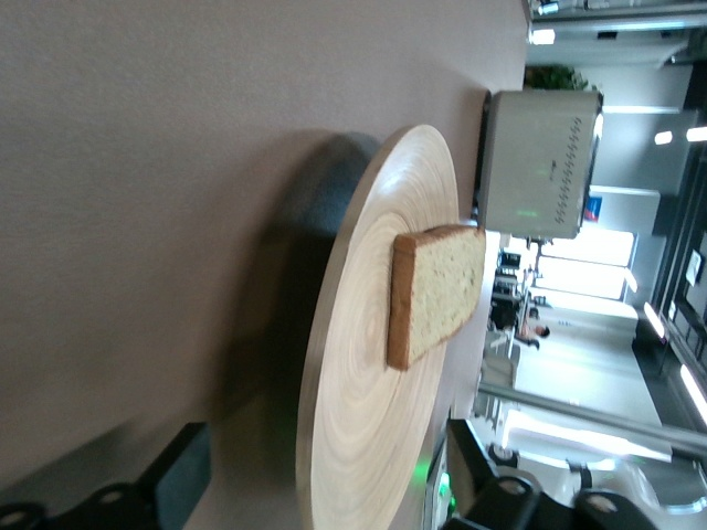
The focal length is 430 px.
So which is further, the bread at [435, 294] or pixel [299, 41]?
Answer:
the bread at [435, 294]
Estimate the camera's range to pixel [343, 398]. (in m)
Answer:
about 0.265 meters
Can you see whether pixel [146, 322] or the plate at [365, 443] is farther from the camera?
Answer:
the plate at [365, 443]
Who's closer to the camera, pixel [468, 88] or pixel [232, 49]?
Answer:
pixel [232, 49]
How far is pixel [242, 138] from where the picture was taken, in m?
Answer:
about 0.179 meters
Find the distance between pixel [249, 382] and the camera. (in m)
Answer:
about 0.209 meters
